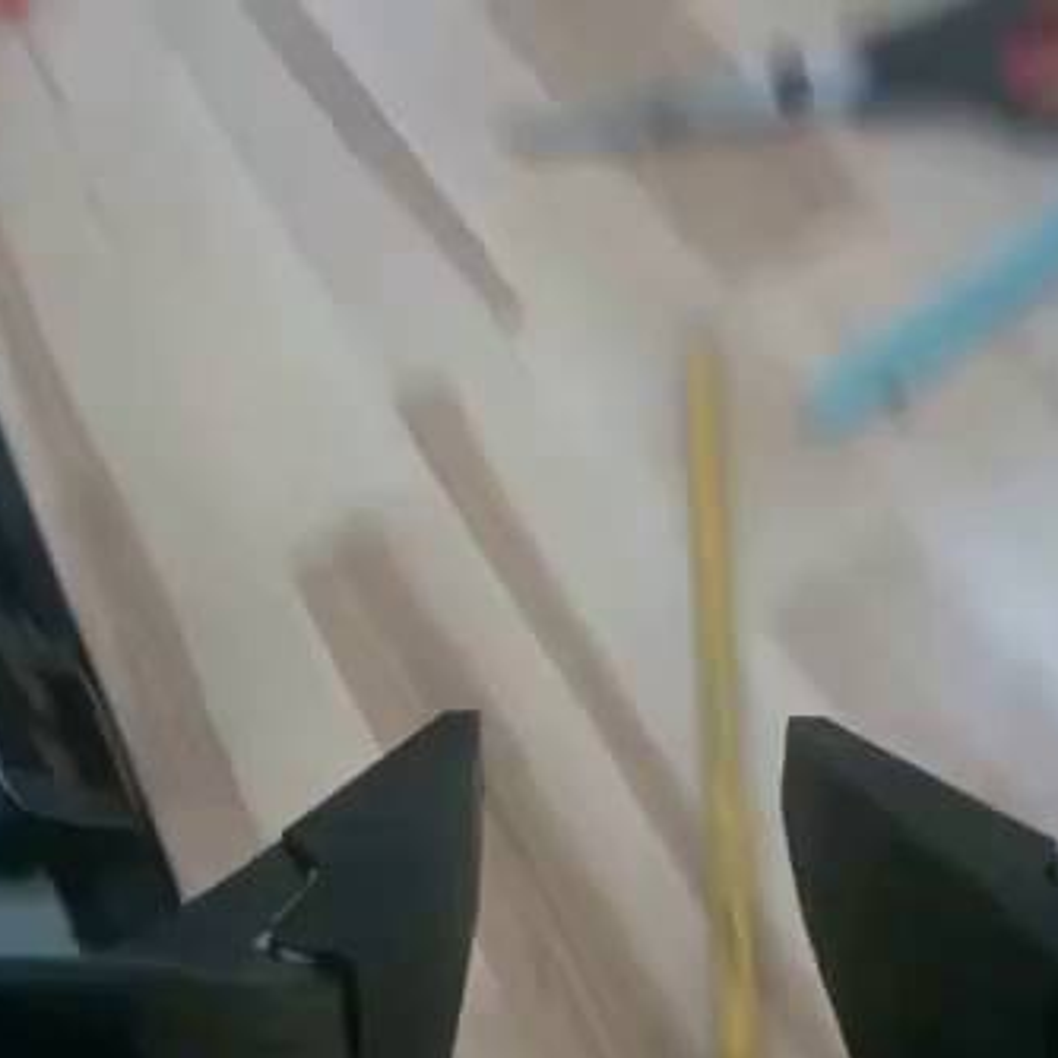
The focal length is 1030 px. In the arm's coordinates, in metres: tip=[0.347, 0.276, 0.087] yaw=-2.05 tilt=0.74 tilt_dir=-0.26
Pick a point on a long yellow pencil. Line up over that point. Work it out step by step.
Long yellow pencil: at (730, 803)
Where the gripper would land: (698, 857)
Gap right in the picture ≈ 0.007 m
Gap up in the picture ≈ 0.010 m
Picture right, in the arm's axes = (cos(yaw), sin(yaw)) = (cos(-2.05), sin(-2.05)) = (-0.461, -0.887)
Picture up, in the arm's axes = (-sin(yaw), cos(yaw)) = (0.887, -0.461)
Move = gap right · picture right + gap up · picture up = 0.007 · (-0.461, -0.887) + 0.010 · (0.887, -0.461) = (0.006, -0.011) m
New position = tip + move = (0.347, 0.276) + (0.006, -0.011) = (0.353, 0.265) m
Length of the move = √(0.006² + (-0.011)²) = 0.013 m
Lined up already (within 0.02 m)? 0.013 < 0.02, so yes
